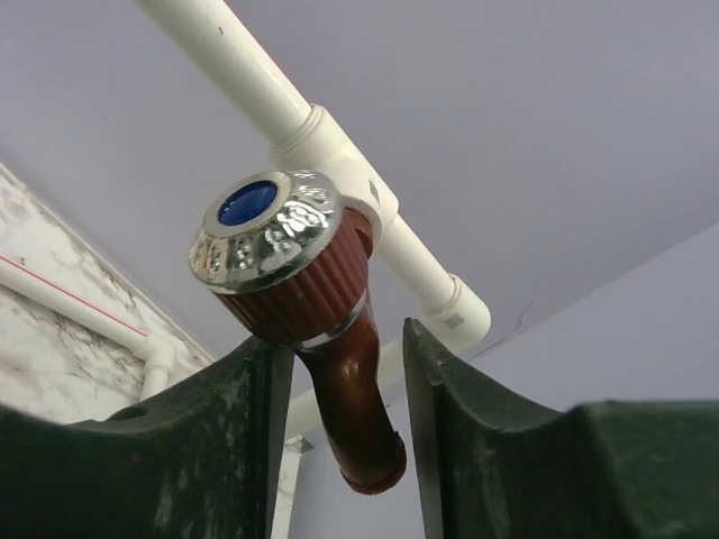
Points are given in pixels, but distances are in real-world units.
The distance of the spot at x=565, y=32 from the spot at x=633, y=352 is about 358mm.
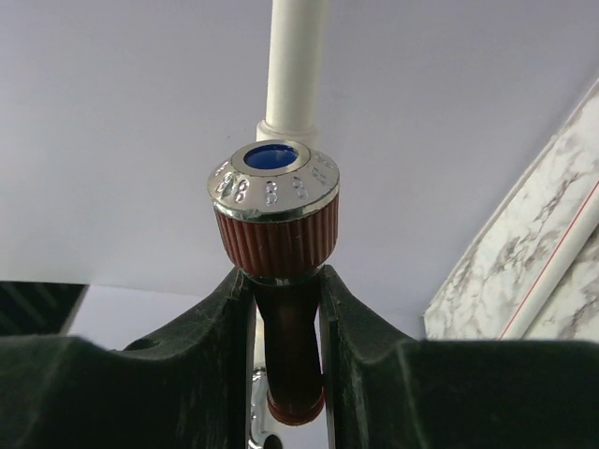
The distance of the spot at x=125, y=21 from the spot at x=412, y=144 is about 438mm.
